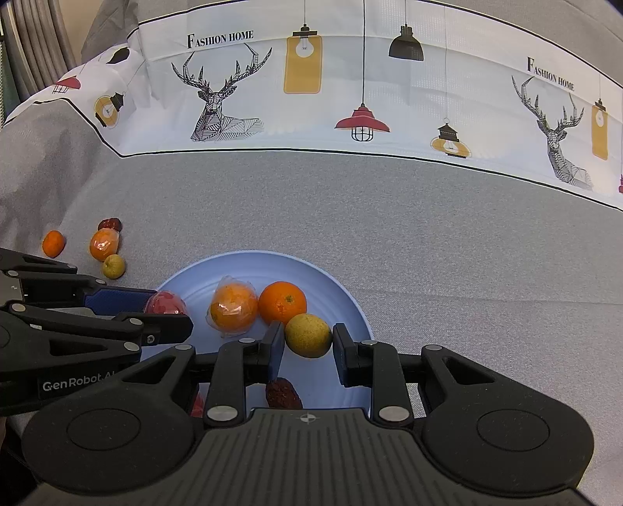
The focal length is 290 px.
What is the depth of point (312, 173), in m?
0.351
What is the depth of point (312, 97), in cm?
41.3
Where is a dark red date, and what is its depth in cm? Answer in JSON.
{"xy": [284, 393], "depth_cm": 18.3}
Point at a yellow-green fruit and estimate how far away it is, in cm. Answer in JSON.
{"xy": [307, 334], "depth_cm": 13.7}
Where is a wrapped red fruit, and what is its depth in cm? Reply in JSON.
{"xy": [166, 304], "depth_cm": 16.7}
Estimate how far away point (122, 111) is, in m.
0.406
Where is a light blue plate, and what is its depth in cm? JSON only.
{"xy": [249, 258], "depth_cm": 25.0}
